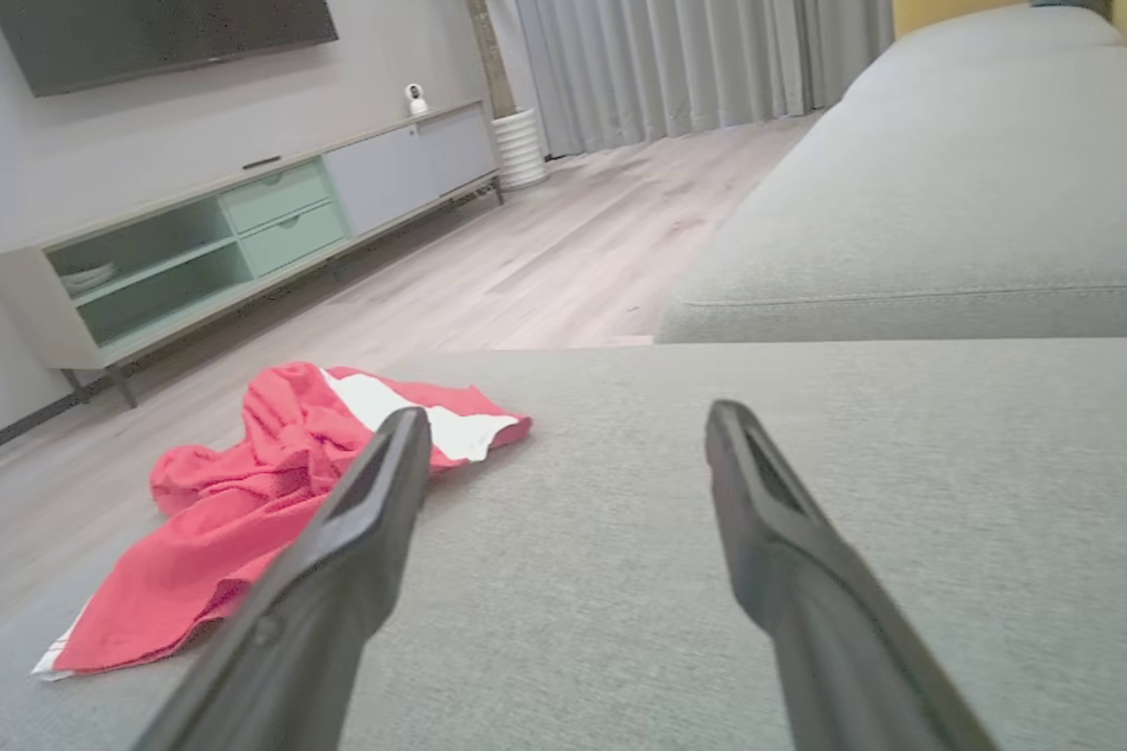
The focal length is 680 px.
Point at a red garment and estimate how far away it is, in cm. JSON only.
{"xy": [240, 494], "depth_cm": 38.5}
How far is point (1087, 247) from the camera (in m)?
0.505
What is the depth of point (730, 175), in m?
2.647
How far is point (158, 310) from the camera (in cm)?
206.8
